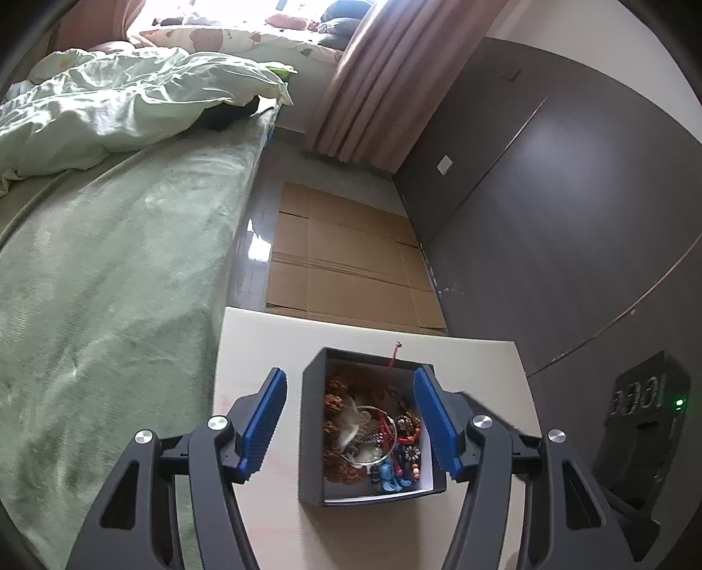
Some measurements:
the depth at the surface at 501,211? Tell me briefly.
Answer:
The surface at 501,211 appears at a camera distance of 85.0 centimetres.
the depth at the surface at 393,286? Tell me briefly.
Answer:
The surface at 393,286 appears at a camera distance of 105.9 centimetres.
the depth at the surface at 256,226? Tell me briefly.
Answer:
The surface at 256,226 appears at a camera distance of 94.4 centimetres.
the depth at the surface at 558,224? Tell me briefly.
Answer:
The surface at 558,224 appears at a camera distance of 62.7 centimetres.
